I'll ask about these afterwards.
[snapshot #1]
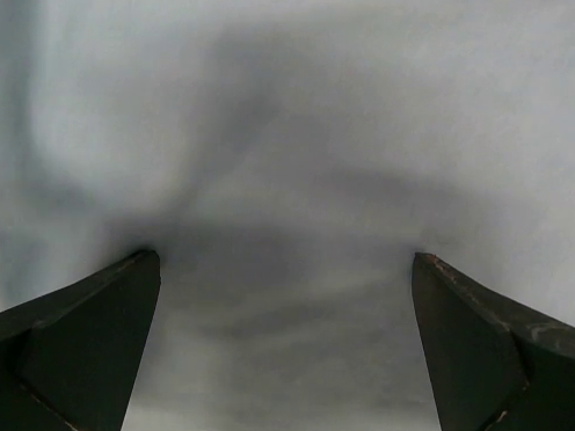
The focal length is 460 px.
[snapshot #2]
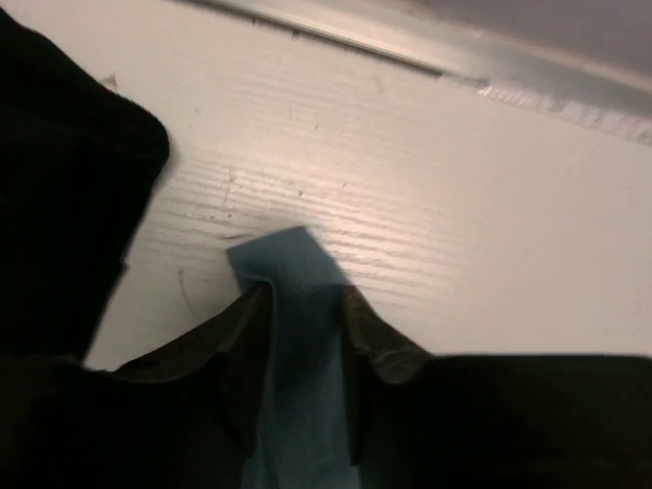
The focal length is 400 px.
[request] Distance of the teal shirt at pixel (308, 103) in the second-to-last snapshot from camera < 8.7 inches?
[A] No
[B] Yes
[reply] B
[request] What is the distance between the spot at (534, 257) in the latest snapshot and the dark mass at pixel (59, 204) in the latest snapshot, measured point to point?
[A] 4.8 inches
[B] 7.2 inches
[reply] B
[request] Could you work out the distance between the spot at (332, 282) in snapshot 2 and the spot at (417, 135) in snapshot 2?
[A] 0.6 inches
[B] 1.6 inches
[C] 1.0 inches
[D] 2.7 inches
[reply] D
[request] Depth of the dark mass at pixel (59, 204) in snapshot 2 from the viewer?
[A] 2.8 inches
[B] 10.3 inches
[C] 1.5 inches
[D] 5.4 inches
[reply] D
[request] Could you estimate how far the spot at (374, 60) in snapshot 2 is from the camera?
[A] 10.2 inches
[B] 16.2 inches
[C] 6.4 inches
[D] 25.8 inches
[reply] C
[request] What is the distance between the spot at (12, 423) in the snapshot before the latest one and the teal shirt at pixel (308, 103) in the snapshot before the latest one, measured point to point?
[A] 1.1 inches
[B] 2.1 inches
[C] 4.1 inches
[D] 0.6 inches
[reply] C
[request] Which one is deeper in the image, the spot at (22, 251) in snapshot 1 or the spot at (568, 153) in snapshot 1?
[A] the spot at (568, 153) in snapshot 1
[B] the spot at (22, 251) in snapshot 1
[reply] B
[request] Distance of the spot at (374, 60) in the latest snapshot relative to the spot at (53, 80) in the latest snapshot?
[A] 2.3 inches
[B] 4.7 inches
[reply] B
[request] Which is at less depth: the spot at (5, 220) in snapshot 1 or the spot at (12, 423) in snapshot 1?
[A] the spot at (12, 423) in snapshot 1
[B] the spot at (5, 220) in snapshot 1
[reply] A
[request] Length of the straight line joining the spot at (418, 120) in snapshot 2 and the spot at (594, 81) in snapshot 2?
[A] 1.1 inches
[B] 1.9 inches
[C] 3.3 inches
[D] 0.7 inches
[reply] C
